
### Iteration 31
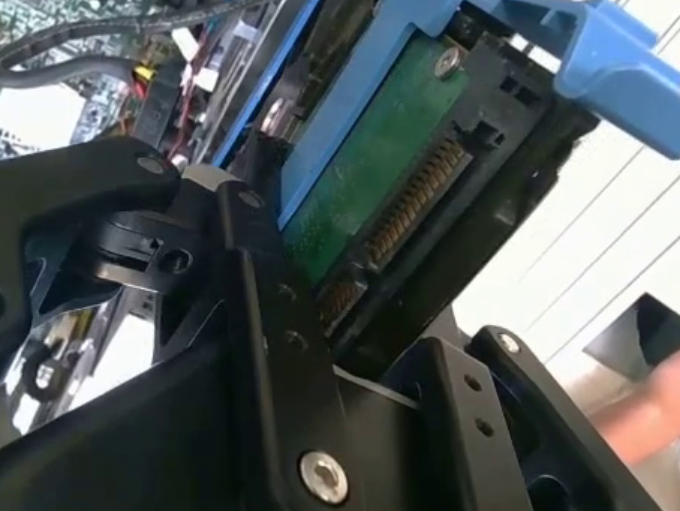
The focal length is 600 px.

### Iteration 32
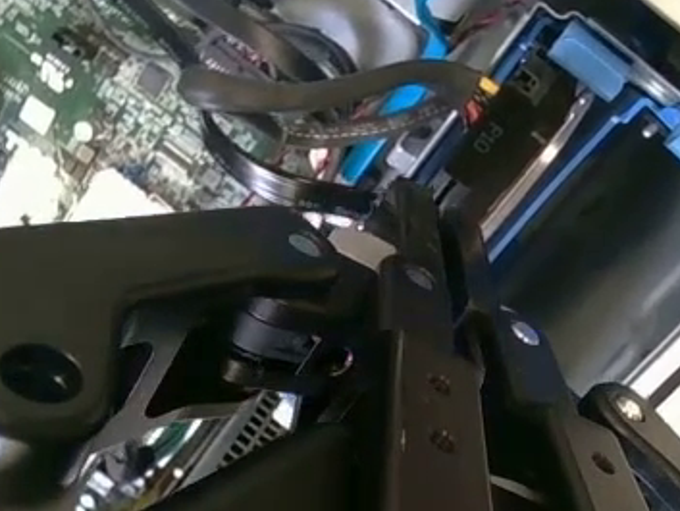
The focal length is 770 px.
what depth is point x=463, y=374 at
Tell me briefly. Roughly 9.9 centimetres from the viewpoint.
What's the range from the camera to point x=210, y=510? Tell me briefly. Roughly 7.3 centimetres.
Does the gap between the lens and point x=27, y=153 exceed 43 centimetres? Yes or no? No.
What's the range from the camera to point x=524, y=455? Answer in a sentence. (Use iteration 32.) That's 9.9 centimetres.
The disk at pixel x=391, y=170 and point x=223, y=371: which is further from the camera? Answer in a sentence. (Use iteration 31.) My answer is the disk at pixel x=391, y=170.
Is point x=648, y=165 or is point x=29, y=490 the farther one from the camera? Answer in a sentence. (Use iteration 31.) That's point x=648, y=165.
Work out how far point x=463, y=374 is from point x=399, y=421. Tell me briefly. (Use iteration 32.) Around 1.7 centimetres, point to point.
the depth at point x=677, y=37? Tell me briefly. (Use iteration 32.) About 14.6 centimetres from the camera.
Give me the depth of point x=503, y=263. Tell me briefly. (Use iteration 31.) Depth: 44.9 centimetres.
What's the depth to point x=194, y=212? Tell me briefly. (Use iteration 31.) Around 11.2 centimetres.
